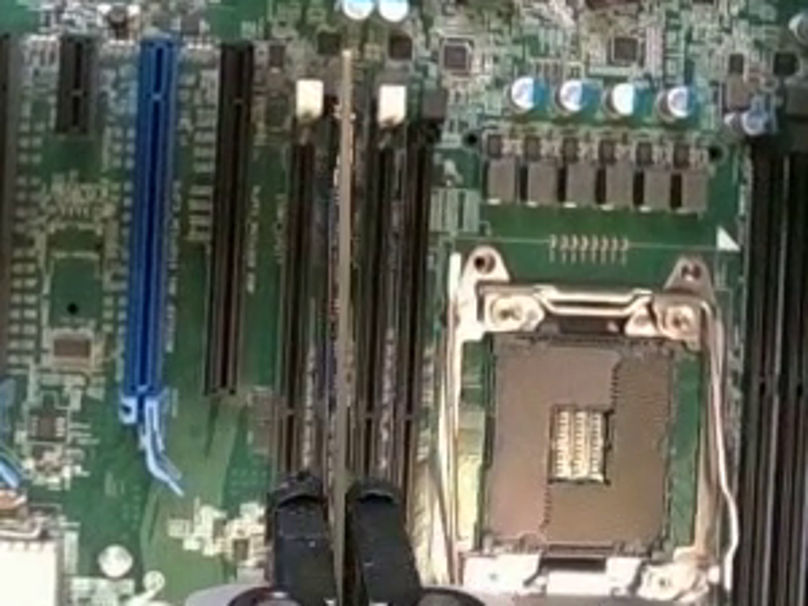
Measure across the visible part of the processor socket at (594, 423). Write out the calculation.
Actual size ≈ 7.7 cm
Edge pixels: (440, 415), (725, 430)
Size in the image = sqrt((725 - 440)^2 + (430 - 415)^2) = 285 px
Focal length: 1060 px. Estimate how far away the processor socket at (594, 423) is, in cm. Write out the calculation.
Depth = focal length * actual size / size in the image = 1060 * 7.7 / 285 = 28.6 cm
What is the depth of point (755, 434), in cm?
27.9
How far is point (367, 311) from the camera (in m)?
0.276
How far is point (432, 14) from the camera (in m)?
0.281
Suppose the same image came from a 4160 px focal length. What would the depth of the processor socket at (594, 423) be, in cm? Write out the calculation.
Depth = focal length * actual size / size in the image = 4160 * 7.7 / 285 = 112.4 cm
